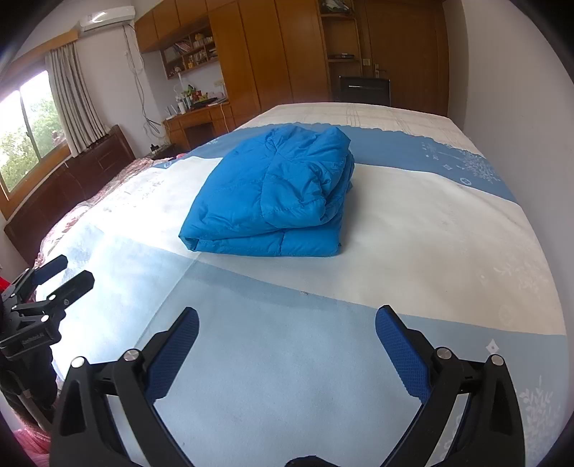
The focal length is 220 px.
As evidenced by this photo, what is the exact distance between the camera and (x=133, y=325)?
22.6cm

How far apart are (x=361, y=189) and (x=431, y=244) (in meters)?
0.170

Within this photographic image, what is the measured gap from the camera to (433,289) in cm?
23.1

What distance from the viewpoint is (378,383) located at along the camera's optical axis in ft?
0.515

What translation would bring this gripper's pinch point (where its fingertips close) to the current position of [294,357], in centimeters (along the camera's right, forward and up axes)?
(0.5, 5.9, -7.0)

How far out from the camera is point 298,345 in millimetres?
197

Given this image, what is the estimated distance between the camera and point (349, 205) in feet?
1.151

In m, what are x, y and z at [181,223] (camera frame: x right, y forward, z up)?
(-0.195, 0.374, 0.038)

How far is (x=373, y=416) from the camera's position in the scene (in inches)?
5.38

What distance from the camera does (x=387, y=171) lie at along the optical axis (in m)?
0.432

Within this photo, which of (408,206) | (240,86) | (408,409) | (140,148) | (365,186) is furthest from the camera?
(140,148)

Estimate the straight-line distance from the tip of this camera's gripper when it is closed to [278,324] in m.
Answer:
0.097

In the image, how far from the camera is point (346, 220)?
0.317 meters

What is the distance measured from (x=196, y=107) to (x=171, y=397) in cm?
310.0

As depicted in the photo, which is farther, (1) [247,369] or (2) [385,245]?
(2) [385,245]

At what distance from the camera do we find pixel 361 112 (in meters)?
0.834

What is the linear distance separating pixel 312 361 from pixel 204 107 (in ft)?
9.380

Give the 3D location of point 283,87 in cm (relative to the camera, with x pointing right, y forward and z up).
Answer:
(-4.1, 177.9, 153.7)

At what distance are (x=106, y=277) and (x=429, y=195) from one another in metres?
0.627

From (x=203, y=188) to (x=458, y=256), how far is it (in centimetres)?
40.0

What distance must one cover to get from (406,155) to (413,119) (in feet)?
1.572

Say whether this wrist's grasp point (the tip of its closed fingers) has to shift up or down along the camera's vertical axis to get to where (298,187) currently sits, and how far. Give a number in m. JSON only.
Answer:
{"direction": "up", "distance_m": 0.099}

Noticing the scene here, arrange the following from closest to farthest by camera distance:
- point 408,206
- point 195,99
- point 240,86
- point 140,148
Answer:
point 408,206, point 240,86, point 140,148, point 195,99

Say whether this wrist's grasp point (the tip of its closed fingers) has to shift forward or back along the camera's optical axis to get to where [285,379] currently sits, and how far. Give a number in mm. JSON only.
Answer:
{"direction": "forward", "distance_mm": 44}

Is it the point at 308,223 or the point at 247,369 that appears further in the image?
the point at 308,223

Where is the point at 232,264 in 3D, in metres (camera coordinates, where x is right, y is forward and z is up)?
(-0.072, 0.281, -0.026)

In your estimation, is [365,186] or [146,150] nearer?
[365,186]
